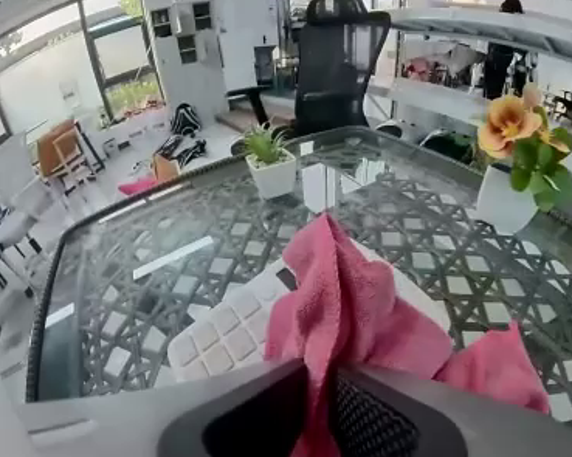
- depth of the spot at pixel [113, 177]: 247 cm
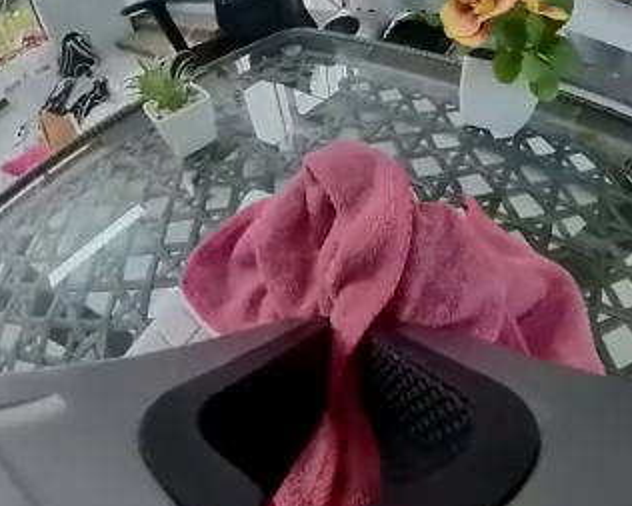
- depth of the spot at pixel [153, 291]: 20 cm
